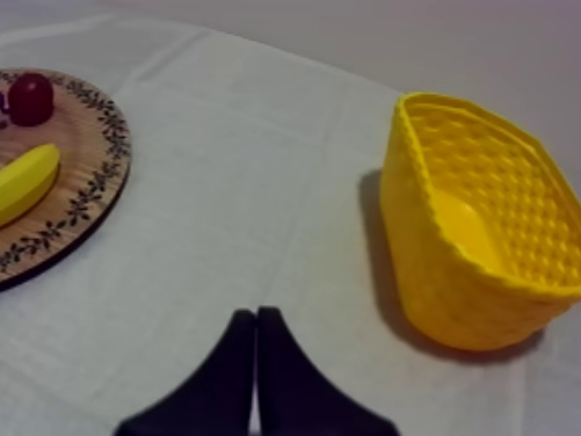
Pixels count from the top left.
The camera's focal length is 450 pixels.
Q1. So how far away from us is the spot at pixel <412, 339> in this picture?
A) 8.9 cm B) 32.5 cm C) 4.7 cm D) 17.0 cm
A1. B

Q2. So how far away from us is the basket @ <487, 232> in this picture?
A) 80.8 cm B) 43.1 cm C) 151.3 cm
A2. B

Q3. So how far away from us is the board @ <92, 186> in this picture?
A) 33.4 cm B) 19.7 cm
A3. A

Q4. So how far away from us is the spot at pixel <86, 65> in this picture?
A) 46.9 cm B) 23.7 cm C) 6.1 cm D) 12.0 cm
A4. A

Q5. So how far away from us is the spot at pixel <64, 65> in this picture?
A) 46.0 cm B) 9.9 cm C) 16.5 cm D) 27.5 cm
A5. A

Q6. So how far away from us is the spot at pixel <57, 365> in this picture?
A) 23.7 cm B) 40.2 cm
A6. A

